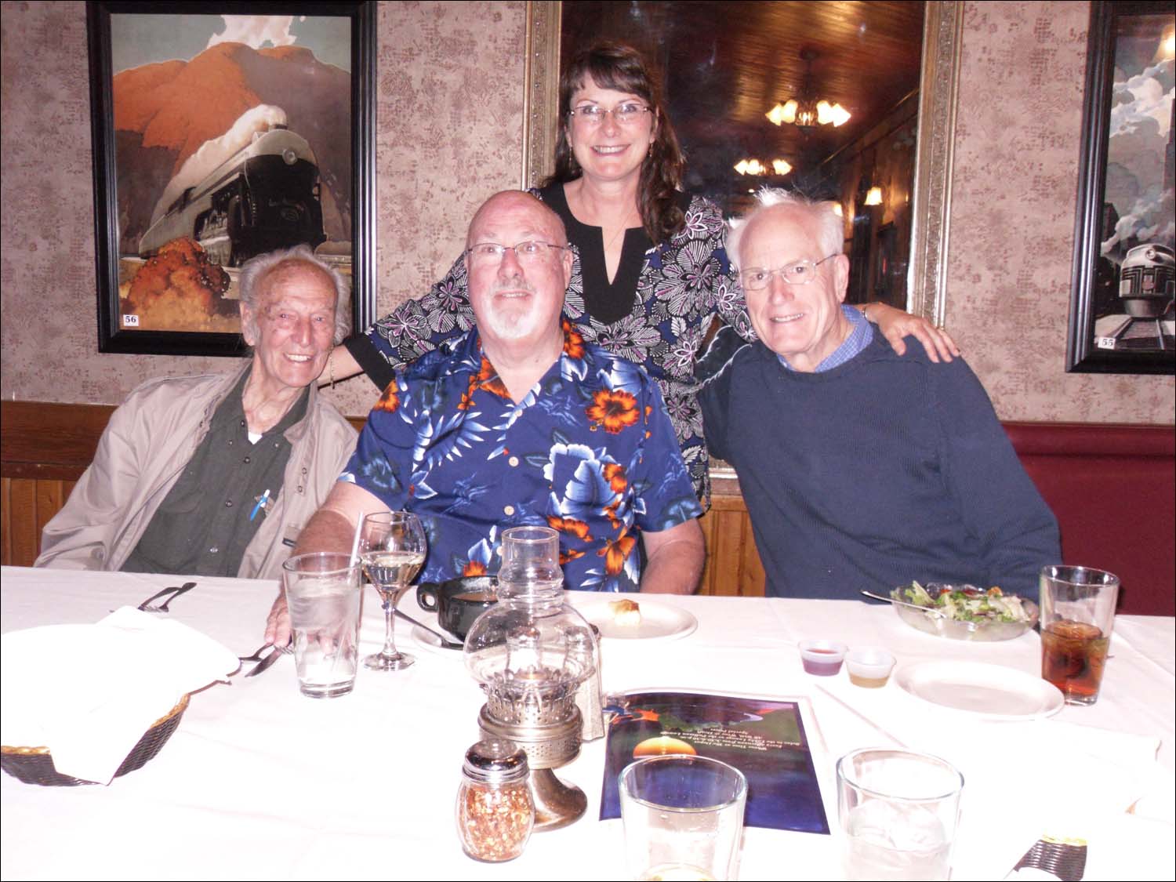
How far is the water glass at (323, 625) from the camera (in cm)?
173.6
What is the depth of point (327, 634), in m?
1.692
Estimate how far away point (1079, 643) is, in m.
1.731
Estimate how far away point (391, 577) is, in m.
1.794
